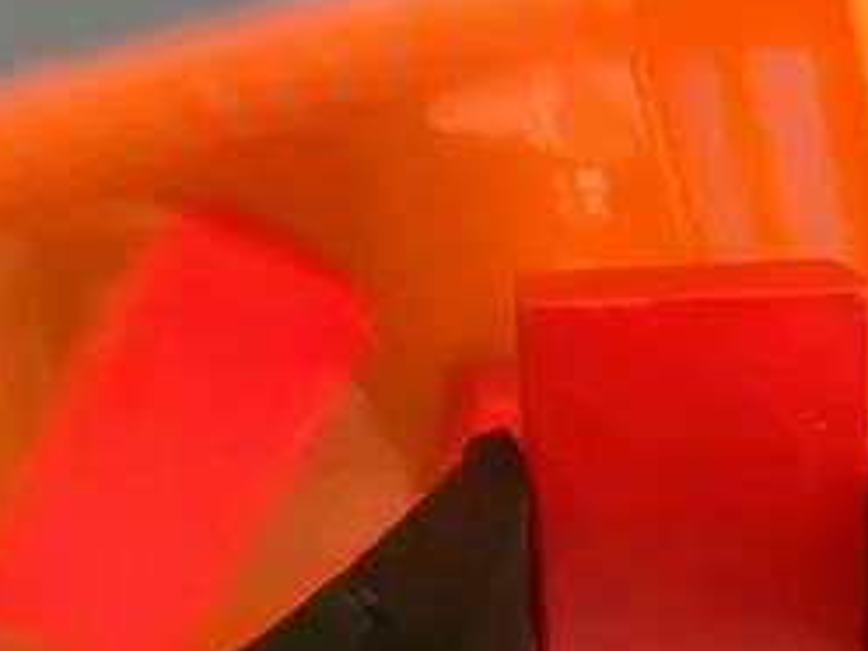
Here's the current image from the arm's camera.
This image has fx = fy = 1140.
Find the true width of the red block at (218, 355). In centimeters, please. 3.1 cm
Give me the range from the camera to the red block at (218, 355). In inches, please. 5.9 in
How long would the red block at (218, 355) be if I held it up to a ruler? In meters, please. 0.063 m
